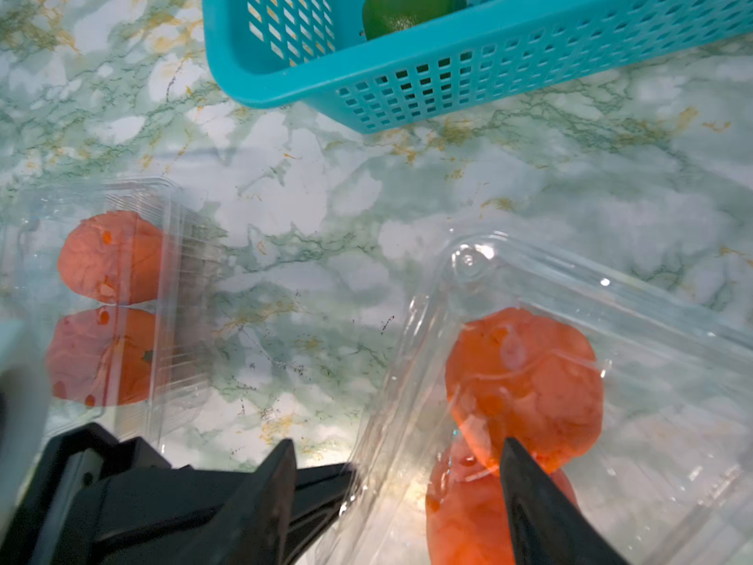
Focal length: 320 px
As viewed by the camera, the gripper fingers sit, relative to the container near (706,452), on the left.
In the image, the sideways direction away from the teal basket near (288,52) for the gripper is right.
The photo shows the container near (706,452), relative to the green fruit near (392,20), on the right.
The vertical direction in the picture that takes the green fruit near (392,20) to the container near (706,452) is down.
